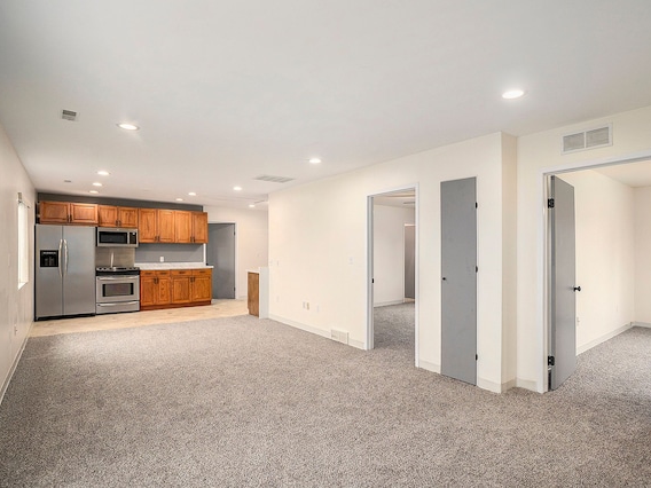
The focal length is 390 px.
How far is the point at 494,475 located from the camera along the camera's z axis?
2.27 meters

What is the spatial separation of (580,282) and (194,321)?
20.4ft

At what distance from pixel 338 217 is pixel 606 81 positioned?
12.2ft

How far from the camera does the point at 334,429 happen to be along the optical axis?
9.51 ft

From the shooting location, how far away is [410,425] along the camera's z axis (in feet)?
9.62

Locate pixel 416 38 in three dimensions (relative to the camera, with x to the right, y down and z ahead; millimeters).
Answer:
(494, -1111, 2072)

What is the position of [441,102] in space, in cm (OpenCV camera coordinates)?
(90, -109, 295)

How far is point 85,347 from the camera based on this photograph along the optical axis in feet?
17.5

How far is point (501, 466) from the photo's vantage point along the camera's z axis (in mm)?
2372

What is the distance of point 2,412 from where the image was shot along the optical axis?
10.6 ft

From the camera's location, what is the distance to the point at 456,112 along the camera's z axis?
316 cm

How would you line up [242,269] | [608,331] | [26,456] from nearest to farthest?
[26,456] → [608,331] → [242,269]

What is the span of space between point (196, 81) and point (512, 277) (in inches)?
128

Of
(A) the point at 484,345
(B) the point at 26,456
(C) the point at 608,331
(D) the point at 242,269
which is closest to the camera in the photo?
(B) the point at 26,456

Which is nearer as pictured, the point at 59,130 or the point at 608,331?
the point at 59,130

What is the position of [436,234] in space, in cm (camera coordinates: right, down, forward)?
(123, -11, 426)

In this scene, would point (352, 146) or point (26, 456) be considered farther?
point (352, 146)

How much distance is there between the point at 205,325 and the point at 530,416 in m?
5.24

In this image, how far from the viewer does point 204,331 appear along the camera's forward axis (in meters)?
6.30

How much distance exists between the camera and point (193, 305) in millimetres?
9051

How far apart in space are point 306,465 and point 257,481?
0.32 meters

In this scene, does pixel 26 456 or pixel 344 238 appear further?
pixel 344 238

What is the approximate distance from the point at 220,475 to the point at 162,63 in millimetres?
2521
